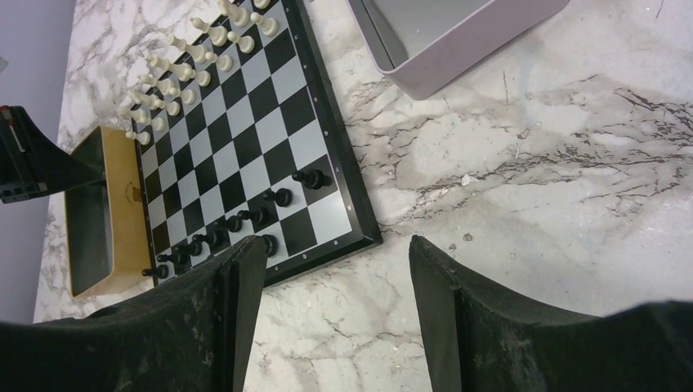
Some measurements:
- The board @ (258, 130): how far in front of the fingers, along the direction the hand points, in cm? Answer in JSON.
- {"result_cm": 17.2}
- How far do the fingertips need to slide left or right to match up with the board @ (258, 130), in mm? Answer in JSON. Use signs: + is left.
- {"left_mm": 75}
